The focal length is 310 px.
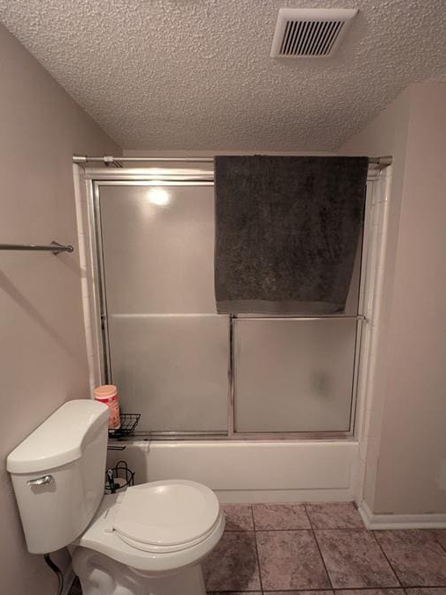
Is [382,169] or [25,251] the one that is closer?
[25,251]

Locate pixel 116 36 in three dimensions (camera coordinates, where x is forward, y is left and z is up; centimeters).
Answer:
(102, 33, 82)

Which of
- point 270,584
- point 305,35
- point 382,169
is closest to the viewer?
point 305,35

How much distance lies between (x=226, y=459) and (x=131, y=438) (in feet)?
1.78

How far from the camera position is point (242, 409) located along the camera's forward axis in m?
1.71

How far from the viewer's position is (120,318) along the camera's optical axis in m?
1.64

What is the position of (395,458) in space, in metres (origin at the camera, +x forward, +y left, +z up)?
(1.49, -0.86, -0.80)

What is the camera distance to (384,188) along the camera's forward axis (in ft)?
4.83

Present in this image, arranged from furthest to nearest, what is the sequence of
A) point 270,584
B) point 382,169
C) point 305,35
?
point 382,169
point 270,584
point 305,35

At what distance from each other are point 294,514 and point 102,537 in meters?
1.05

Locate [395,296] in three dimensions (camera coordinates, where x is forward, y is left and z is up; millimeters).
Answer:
(1391, -780, 1)

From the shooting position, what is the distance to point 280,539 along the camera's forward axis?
4.85 feet

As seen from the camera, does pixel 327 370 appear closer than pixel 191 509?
No

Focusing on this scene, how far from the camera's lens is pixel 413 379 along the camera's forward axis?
4.71ft

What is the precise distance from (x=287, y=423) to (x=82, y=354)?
1.16m

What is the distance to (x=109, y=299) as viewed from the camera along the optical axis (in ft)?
5.34

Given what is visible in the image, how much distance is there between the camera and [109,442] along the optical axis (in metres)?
1.67

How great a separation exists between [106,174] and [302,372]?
4.63 ft

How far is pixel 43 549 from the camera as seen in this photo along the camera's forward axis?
99 centimetres

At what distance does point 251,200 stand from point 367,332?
89cm

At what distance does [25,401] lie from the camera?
1.04 m

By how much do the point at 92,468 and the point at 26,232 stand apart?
88cm

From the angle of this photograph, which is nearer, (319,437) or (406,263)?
(406,263)
